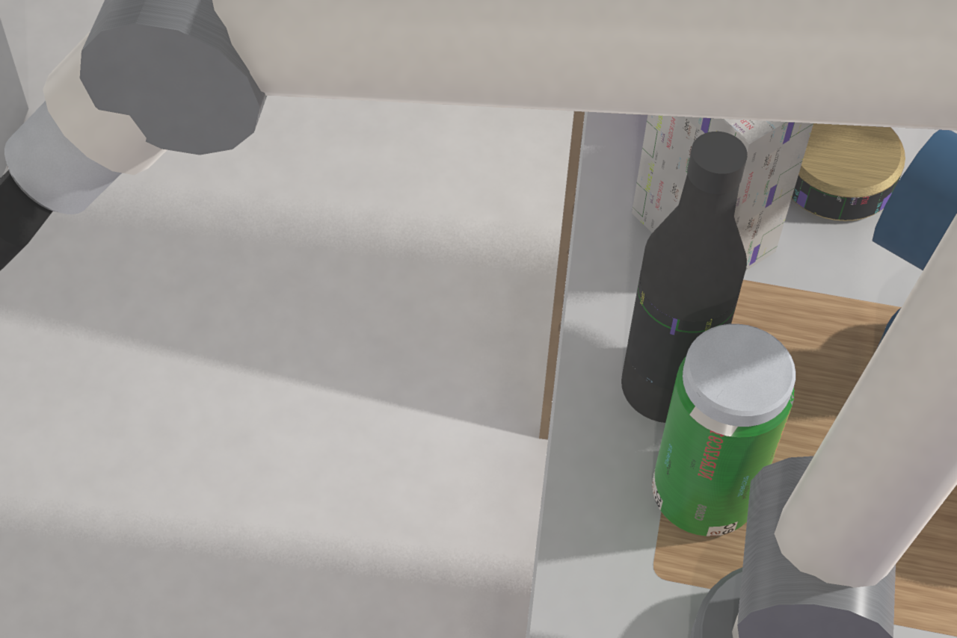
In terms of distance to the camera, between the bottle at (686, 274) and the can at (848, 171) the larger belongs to the can.
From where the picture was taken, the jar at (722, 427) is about 0.86 metres away.
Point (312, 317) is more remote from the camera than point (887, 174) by 1.04 metres.
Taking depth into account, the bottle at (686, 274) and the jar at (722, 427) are 0.09 metres apart.
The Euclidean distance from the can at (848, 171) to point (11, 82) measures 1.50 metres.
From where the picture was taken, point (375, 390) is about 2.06 metres away.
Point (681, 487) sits 0.92 metres from the camera.
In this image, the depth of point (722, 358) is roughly 0.86 metres.
